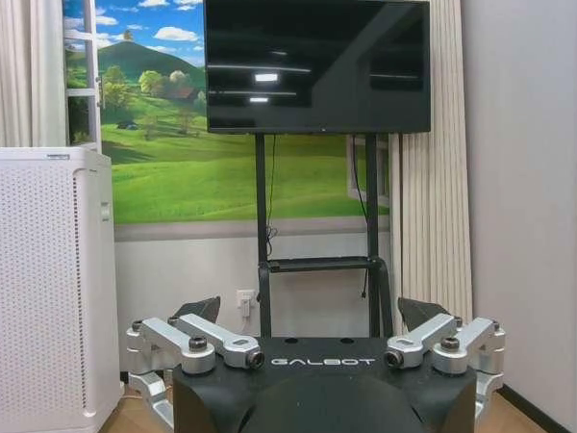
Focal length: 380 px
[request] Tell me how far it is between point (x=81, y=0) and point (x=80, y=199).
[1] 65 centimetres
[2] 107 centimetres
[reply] 2
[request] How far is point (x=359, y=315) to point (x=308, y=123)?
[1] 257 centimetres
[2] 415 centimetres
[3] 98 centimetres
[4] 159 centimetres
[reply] 3
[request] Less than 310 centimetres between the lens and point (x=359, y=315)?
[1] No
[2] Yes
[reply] 2
